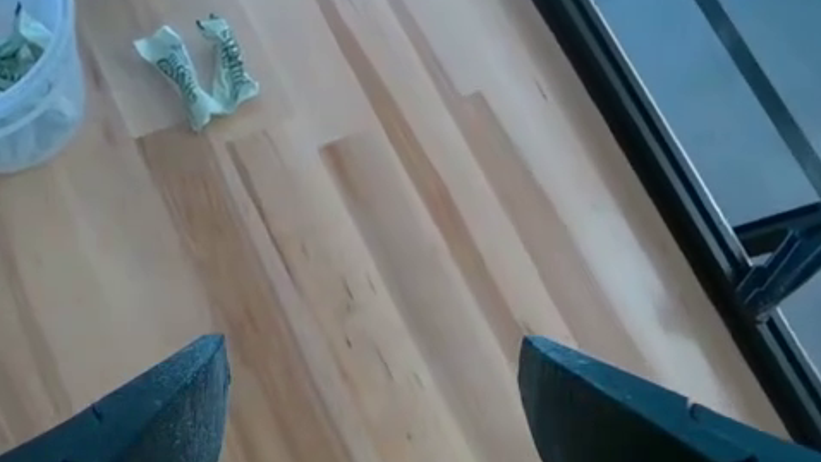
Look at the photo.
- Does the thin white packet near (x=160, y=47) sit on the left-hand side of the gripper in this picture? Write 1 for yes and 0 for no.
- 1
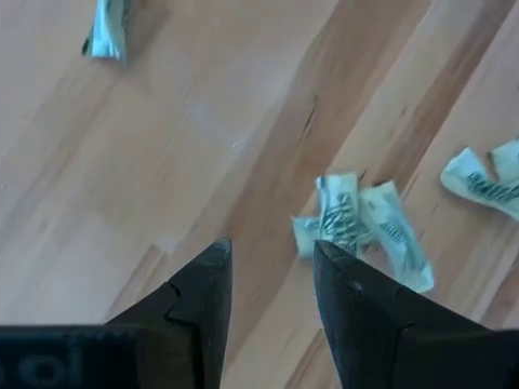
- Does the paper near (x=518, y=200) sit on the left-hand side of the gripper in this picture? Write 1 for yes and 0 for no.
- 0
